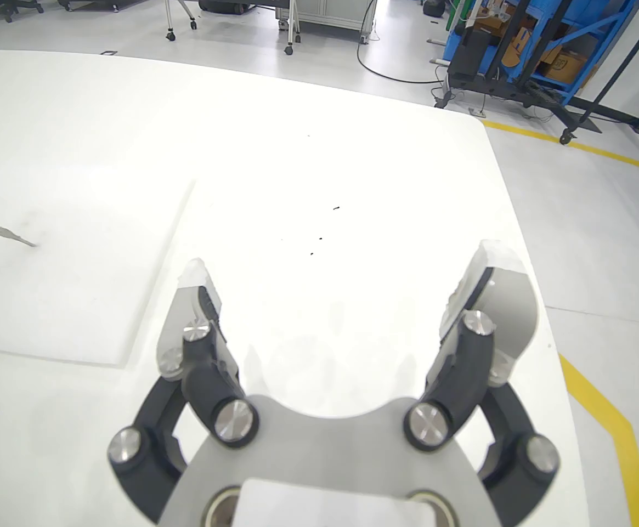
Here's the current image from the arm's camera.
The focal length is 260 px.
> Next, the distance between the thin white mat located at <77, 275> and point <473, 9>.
122.8 inches
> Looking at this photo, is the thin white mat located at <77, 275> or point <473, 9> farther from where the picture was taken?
Point <473, 9>
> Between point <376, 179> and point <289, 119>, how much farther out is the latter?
2.0 inches
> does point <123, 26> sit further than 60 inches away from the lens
Yes
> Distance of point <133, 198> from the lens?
10.1 inches
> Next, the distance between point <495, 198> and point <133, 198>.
15.9 inches
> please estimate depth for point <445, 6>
136.9 inches
